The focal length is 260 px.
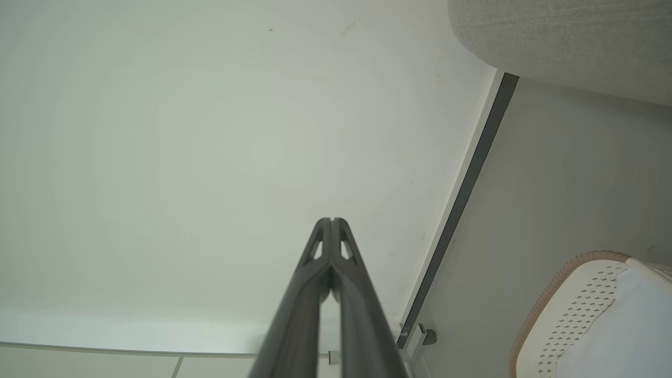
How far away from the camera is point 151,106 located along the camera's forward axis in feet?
1.956

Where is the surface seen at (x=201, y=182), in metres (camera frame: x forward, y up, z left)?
(0.710, 0.075, 0.370)

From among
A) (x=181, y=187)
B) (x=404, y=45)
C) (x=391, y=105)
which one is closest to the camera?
(x=404, y=45)

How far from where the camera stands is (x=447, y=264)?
0.890m

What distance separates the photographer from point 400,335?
107.2 cm

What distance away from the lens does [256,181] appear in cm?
71.9

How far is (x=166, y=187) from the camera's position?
0.709 metres

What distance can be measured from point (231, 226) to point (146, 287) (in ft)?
1.447

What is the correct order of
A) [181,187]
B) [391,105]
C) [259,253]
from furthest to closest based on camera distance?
[259,253] → [181,187] → [391,105]

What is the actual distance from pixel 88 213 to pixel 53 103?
1.036ft

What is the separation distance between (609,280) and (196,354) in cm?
135.7

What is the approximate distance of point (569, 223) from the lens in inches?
18.70

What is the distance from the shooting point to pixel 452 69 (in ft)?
1.947

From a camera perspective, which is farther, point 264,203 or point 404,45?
point 264,203

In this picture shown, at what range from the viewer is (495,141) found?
2.241 feet

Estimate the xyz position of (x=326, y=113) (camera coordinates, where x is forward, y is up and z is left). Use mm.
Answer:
(631, 236, 21)

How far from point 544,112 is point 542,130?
4.1cm

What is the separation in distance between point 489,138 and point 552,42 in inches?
21.37

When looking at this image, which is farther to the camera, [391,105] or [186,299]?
[186,299]

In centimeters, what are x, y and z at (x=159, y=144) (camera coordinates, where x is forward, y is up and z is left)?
(64.6, 16.6, 44.9)

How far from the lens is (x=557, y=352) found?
41.0cm

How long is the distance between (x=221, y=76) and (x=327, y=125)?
0.264 metres

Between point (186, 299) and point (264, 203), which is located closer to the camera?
point (264, 203)
